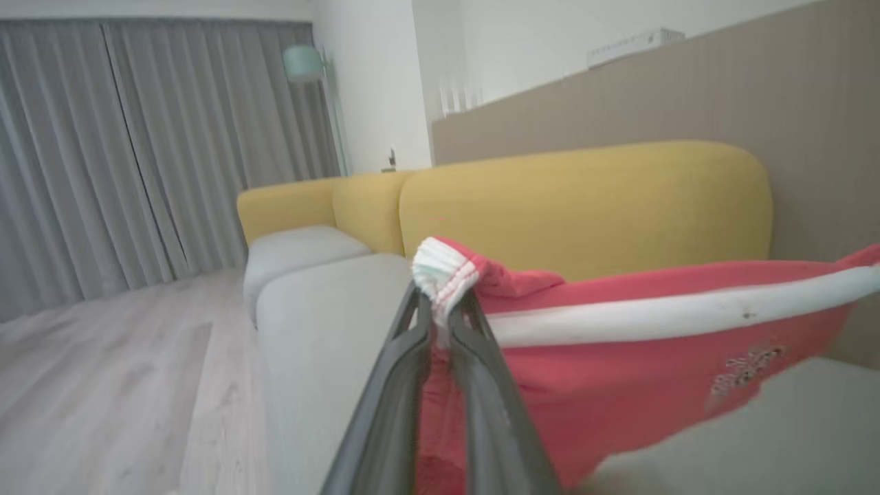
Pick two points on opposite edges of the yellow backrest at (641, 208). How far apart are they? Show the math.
Physical size ≈ 110.7 cm
Endpoints: (401, 233), (771, 196)
Size in pixels = √((771 − 401)² + (233 − 196)²) = 372 px
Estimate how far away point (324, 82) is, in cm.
307.0
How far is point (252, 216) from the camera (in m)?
2.421
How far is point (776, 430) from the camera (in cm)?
35.0
